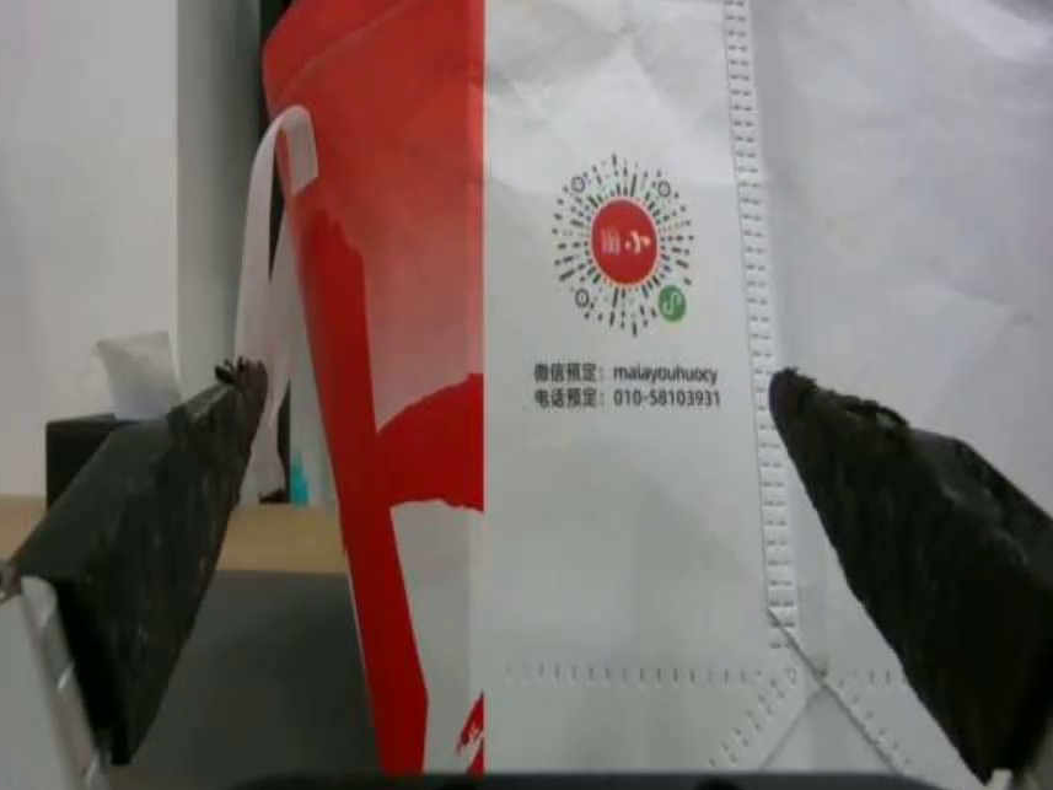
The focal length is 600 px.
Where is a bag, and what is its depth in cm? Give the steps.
Position in the image: (531, 221)
Endpoints: (327, 434), (840, 344)
Size in pixels = √((840 - 327)² + (434 - 344)²) = 521 px
Real size ≈ 18.7 cm
Distance from the camera = focal length · real size / size in pixels = 600 · 18.7 / 521 = 21.5 cm
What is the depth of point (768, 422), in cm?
19.2
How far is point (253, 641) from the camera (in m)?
0.458
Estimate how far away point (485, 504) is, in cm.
19.2
